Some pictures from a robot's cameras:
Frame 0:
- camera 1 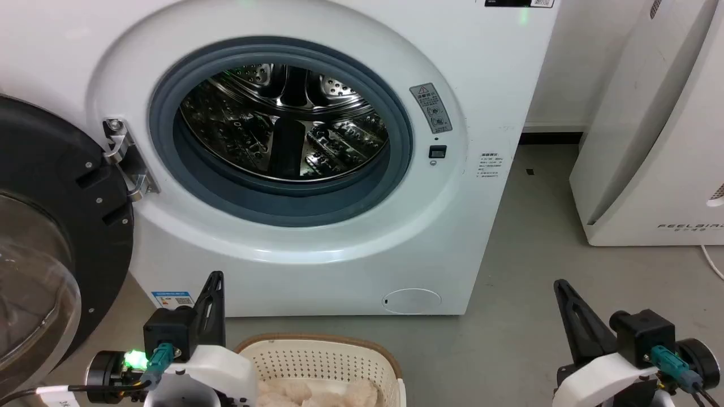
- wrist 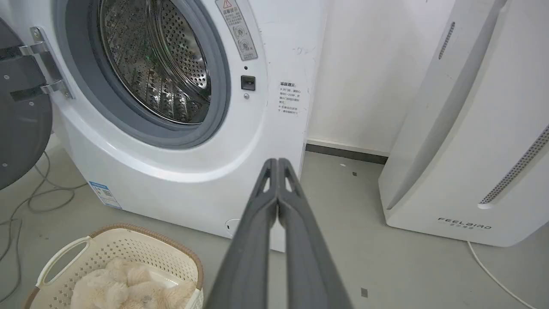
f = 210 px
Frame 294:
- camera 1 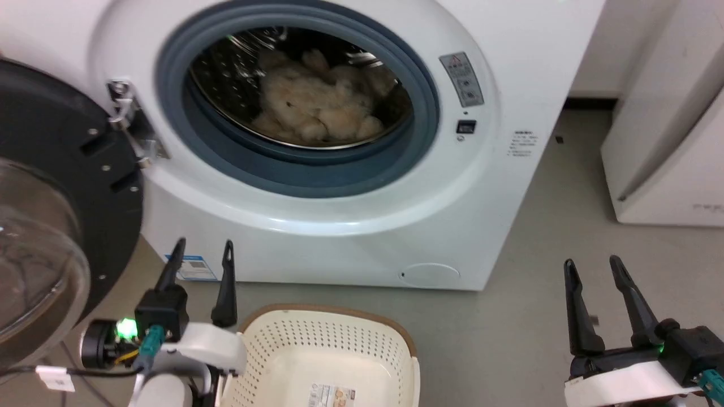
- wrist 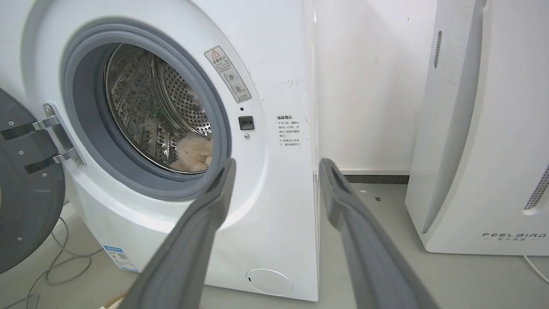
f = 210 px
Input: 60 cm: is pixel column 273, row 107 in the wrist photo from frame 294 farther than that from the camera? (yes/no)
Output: No
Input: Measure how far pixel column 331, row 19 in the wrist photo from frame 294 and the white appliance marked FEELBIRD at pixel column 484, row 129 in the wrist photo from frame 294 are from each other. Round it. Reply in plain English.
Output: Roughly 51 cm in a straight line.
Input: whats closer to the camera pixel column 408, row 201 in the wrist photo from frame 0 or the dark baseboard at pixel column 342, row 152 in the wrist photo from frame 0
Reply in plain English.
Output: Pixel column 408, row 201 in the wrist photo from frame 0 is closest.
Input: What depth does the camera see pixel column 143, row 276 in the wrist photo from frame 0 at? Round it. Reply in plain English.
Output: Its depth is about 47 cm.
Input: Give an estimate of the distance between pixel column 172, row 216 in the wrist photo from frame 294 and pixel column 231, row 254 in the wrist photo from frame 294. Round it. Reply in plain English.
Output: Best guess: 16 cm.
